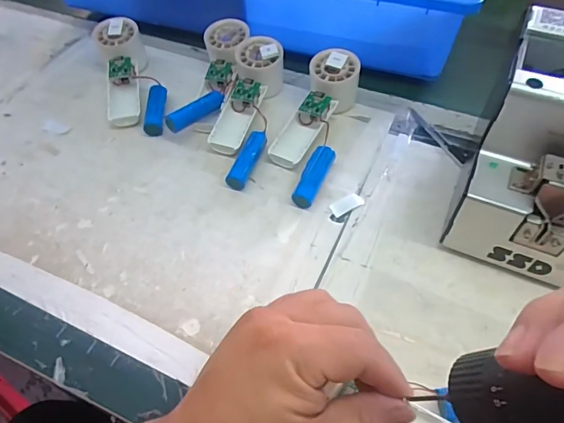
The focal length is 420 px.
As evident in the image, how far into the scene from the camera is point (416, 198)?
0.433m

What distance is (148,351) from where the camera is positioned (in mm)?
344

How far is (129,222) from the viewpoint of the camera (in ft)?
1.390

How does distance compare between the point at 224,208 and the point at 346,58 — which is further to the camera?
the point at 346,58

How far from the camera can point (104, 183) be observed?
1.490 feet

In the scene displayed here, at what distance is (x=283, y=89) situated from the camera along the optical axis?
542 millimetres

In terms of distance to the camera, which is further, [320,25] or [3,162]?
[320,25]

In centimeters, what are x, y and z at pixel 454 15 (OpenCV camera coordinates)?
(19.2, -21.8, 47.2)

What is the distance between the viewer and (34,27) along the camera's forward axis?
61.3 cm

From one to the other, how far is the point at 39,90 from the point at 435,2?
500mm

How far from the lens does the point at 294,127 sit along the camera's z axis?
18.82 inches

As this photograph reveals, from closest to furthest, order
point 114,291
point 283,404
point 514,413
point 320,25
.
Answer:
point 514,413
point 283,404
point 114,291
point 320,25

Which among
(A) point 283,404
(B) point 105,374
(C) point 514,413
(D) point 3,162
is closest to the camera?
(C) point 514,413

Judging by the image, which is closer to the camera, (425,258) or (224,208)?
(425,258)

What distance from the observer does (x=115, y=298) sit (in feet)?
1.237

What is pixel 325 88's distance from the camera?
0.481 metres

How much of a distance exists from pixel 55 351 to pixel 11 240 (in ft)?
0.438

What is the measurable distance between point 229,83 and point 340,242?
0.805ft

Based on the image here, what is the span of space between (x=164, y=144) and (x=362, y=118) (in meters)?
0.236

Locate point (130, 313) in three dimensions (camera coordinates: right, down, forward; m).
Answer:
(-0.132, 0.089, 0.369)

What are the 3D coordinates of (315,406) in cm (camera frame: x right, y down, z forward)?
(1.5, 8.9, 19.4)

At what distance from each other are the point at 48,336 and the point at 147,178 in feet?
0.598

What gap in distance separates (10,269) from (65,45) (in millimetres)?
358
